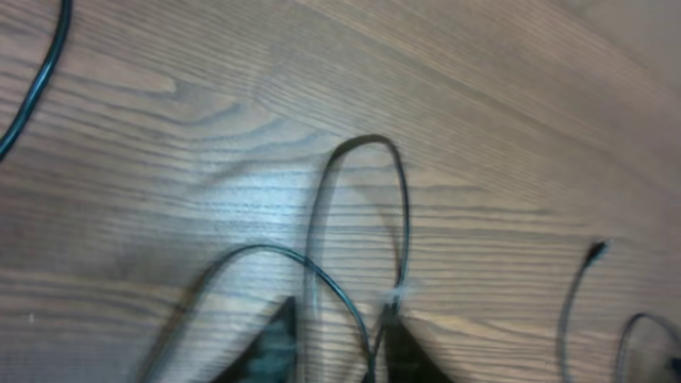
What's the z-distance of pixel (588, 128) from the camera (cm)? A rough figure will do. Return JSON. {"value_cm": 41}
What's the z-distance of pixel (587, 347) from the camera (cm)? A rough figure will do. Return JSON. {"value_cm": 38}
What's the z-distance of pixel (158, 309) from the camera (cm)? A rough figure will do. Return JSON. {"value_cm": 20}
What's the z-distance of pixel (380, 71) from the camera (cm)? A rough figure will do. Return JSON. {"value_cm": 28}
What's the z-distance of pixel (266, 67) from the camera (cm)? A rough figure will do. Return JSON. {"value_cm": 24}
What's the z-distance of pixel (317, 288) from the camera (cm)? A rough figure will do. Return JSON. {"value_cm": 24}
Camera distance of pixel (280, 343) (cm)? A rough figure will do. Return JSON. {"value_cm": 7}
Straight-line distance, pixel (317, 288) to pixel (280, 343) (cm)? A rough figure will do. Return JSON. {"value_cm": 18}
